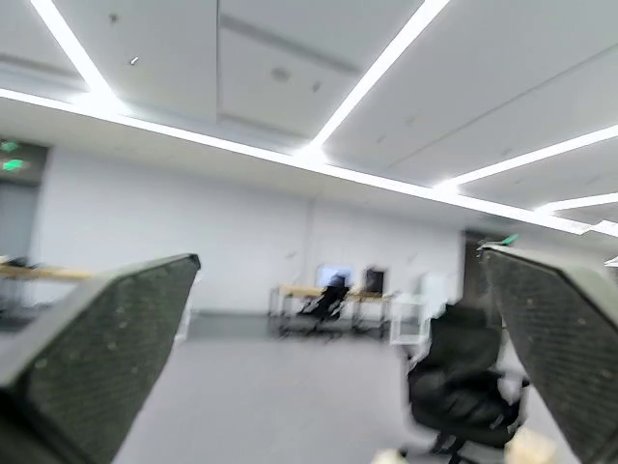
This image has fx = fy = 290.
**Are the camera and point (145,381) separated by more than 0.47 feet? Write 1 for yes and 0 for no.**
0

**What's the camera's distance to point (518,77)? Spell it out.**
Seven feet.

**What distance is point (598,72) from the camera at? Spell it out.**
Six feet.

**What's the z-distance of point (362,54) from the camera? Spell it out.**
Six feet.

**Please report the distance between the lens and point (535,32). Spell it out.**
Five feet.

**nearer the camera? point (164,336) or point (261,31)**
Point (164,336).

